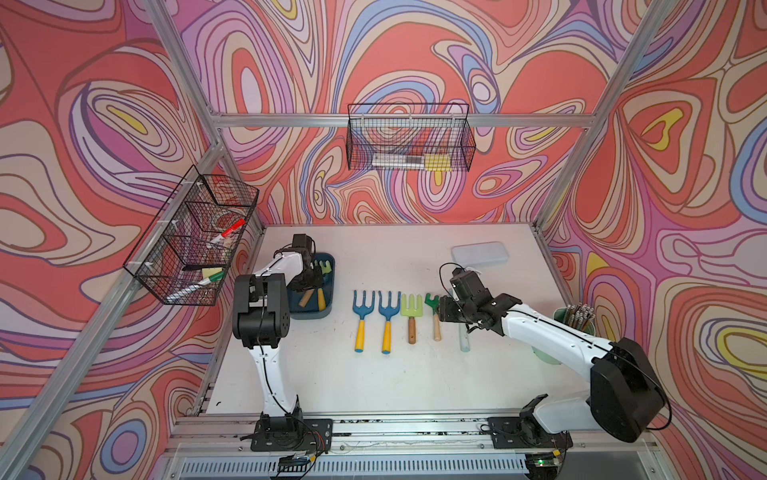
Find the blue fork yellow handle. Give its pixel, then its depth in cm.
(388, 311), 97.7 cm
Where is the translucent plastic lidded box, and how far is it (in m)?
(477, 253), 1.106 m
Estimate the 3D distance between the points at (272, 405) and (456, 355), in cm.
52.5
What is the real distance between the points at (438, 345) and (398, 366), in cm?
13.7
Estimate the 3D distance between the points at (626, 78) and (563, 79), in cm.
15.4
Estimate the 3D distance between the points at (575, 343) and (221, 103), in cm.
108.5
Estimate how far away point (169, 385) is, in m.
0.753
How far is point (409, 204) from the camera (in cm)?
119.9
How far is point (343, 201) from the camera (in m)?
1.185
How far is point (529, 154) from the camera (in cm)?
102.7
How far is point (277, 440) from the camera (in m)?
0.683
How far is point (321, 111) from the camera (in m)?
0.918
